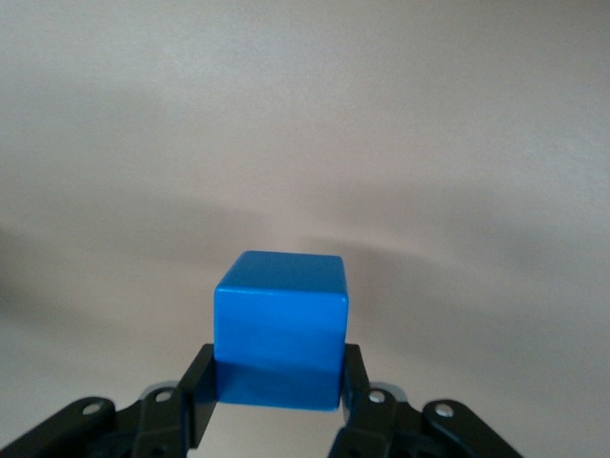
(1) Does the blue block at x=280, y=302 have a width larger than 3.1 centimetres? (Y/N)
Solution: Y
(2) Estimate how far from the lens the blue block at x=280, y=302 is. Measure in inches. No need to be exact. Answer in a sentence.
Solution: The blue block at x=280, y=302 sits 5 inches from the camera.
